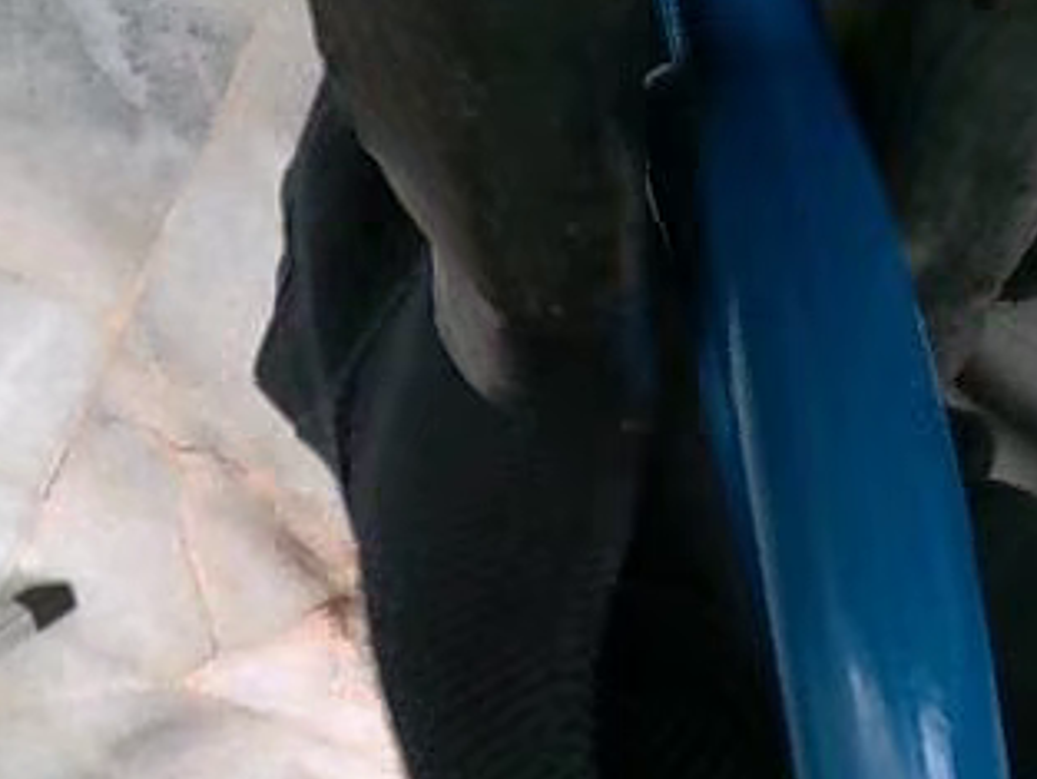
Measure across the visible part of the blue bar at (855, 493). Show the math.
Physical size ≈ 1.1 cm
Endpoints: (736, 518), (960, 472)
Apparent size = √((960 − 736)² + (518 − 472)²) = 229 px
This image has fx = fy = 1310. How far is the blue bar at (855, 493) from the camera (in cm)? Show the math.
Depth = focal length × physical size / apparent size = 1310 × 1.1 / 229 = 6.3 cm
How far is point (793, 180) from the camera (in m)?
0.065
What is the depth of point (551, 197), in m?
0.069
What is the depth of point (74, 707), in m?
0.949
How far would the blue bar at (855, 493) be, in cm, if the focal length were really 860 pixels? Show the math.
Depth = focal length × physical size / apparent size = 860 × 1.1 / 229 = 4.1 cm
